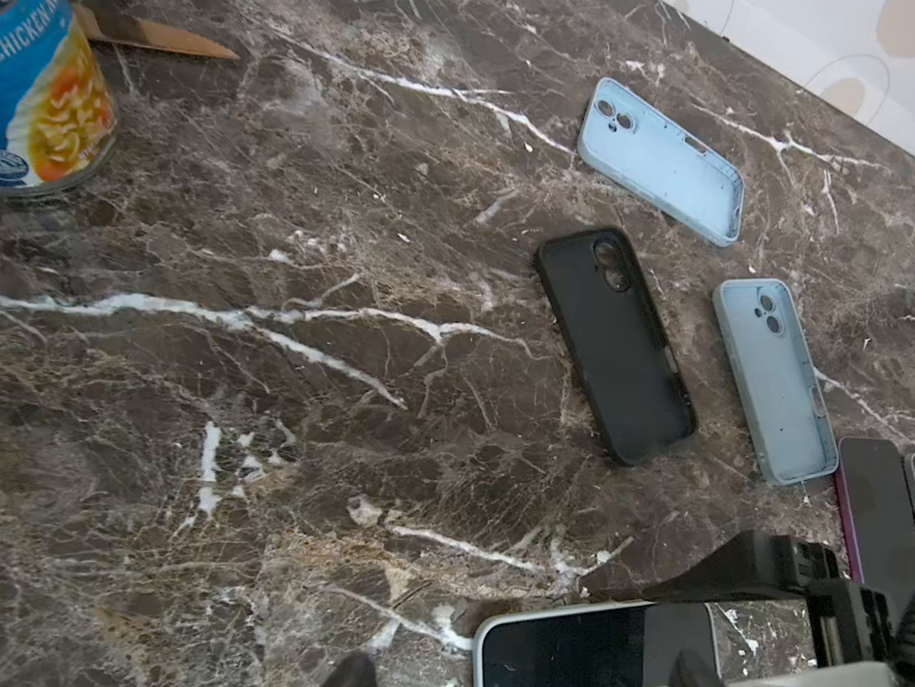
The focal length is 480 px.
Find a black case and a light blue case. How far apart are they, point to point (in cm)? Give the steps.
Black case: at (608, 321), depth ≈ 32.4 cm
Light blue case: at (637, 147), depth ≈ 37.7 cm
Offset across the image ≈ 14.1 cm
Depth offset = 37.7 - 32.4 = 5.3 cm
Distance = √(offset across the image² + depth offset²) = √(14.1² + 5.3²) = 15.1 cm
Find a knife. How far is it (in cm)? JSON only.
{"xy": [116, 28], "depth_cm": 25.0}
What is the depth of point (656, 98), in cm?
40.6
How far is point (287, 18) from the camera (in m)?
0.291
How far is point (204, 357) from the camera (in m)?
0.229
